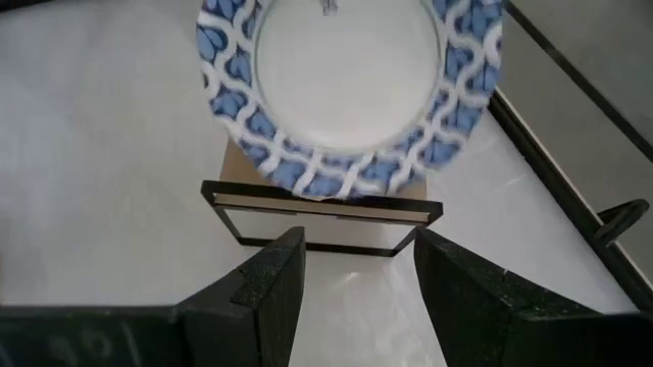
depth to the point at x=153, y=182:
0.489 m
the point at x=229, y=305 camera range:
0.060 m
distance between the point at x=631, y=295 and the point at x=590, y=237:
0.087 m
